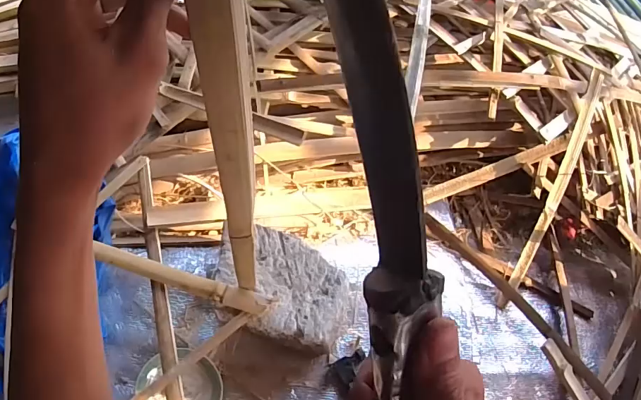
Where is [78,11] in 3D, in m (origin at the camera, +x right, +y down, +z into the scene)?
(-0.090, -0.080, 0.142)

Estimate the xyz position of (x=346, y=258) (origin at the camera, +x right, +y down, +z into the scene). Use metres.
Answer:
(0.046, 0.099, 0.749)

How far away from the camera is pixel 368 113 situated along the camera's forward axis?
0.175 m

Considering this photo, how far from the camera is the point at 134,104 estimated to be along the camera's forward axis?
16.5 cm

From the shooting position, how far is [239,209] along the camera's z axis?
384 mm

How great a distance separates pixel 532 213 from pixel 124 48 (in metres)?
0.911

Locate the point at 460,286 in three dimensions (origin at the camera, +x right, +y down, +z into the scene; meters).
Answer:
(0.255, 0.143, 0.735)

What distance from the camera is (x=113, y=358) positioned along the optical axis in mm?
597

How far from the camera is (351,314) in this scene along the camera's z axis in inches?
26.59

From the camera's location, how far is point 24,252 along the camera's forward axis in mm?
165

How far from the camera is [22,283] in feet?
0.549

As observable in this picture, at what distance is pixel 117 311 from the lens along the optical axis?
64.7 cm

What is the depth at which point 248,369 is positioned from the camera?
609mm

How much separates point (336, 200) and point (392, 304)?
0.661m
